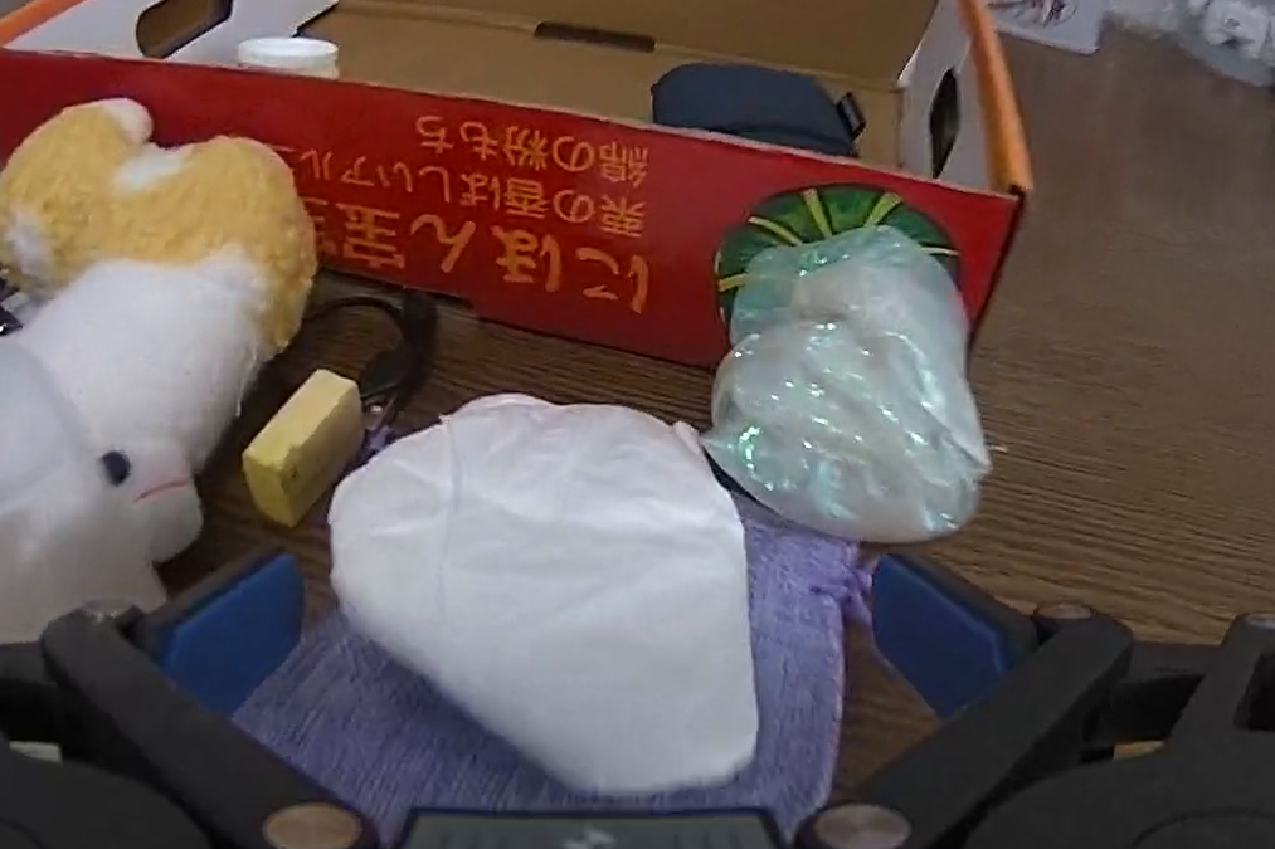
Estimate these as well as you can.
Q: Which has the lower depth value, the red cardboard box at (481, 156) or the white plastic bag at (845, 405)?
a. the red cardboard box
b. the white plastic bag
A: b
Q: Exceeds 4cm in width: the white plastic bag at (845, 405)?
a. Yes
b. No
A: a
Q: The white plastic bag at (845, 405) and the red cardboard box at (481, 156): distance?
a. 23cm
b. 11cm
A: b
